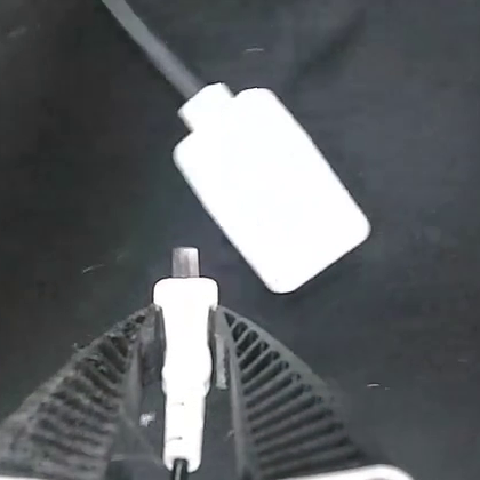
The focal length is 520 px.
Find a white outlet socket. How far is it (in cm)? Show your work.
Position in the image: (272, 206)
Edge pixels: (199, 91), (325, 268)
Size in the image = √((325 - 199)² + (268 - 91)²) = 217 px
Actual size ≈ 6.0 cm
Depth = focal length · actual size / size in the image = 520 · 6.0 / 217 = 14.4 cm
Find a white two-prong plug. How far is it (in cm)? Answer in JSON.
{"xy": [185, 348], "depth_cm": 12.2}
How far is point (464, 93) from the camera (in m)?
0.15
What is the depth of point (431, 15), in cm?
14.5
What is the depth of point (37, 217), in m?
0.15
